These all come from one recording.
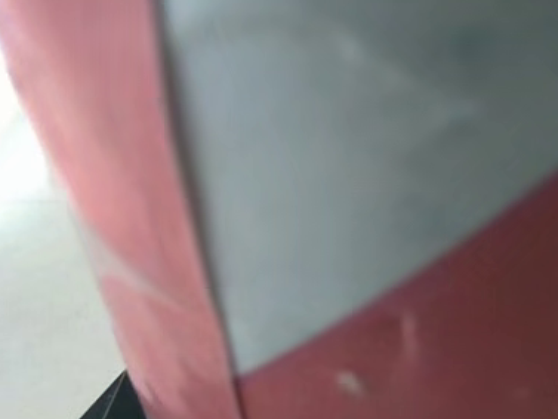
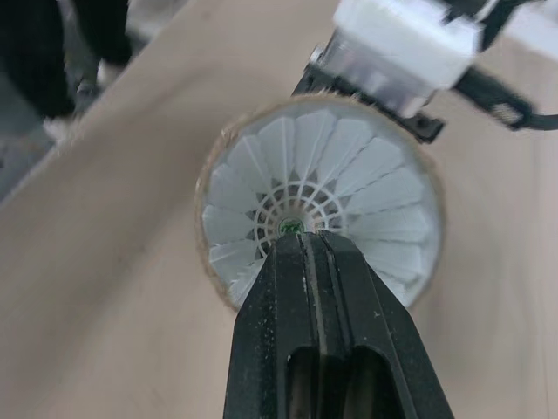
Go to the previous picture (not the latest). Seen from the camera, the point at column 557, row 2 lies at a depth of 42 mm.
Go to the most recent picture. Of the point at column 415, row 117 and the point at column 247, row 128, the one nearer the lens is the point at column 247, row 128.
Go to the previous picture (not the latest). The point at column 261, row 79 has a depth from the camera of 46 mm.
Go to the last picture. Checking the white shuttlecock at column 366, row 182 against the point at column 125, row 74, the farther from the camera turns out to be the point at column 125, row 74.
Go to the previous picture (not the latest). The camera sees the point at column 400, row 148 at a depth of 45 mm.
